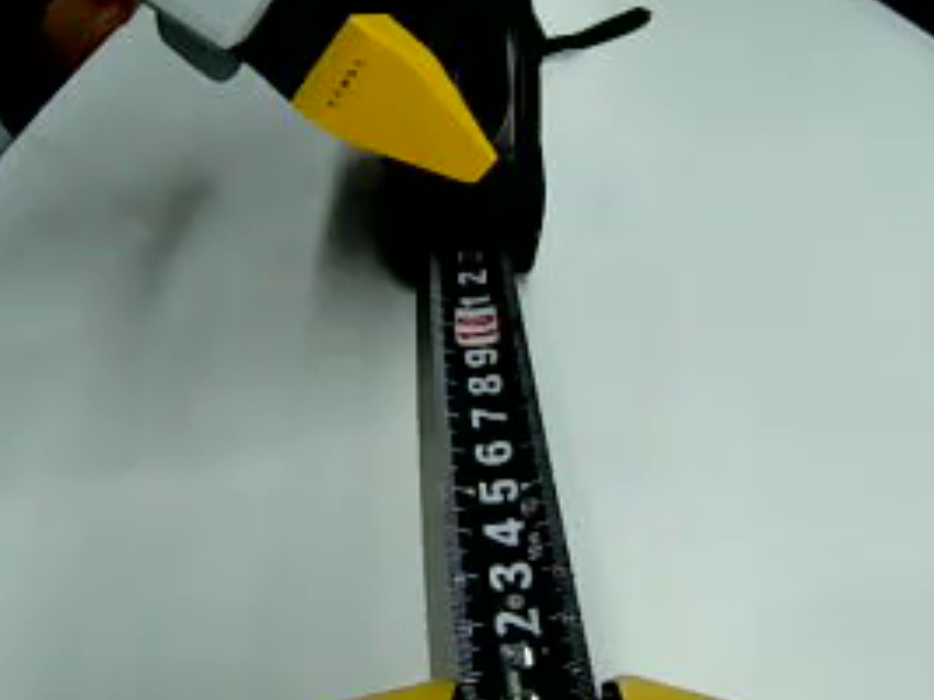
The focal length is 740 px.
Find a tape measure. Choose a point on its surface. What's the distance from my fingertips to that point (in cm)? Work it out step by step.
Where the fingertips would meet: at (561, 657), depth ≈ 12.5 cm
Tape measure: at (515, 617), depth ≈ 11.9 cm
Ahead = object depth − fingertip depth = 11.9 − 12.5 = -0.6 cm
Right of the fingertips ≈ -0.8 cm
Down from the fingertips ≈ -1.1 cm
Distance = √(ahead² + right² + down²) = √((-0.6)² + (-0.8)² + (-1.1)²) = 1.5 cm
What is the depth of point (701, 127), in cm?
29.7
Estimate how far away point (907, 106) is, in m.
0.329
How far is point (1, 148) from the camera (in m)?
0.303
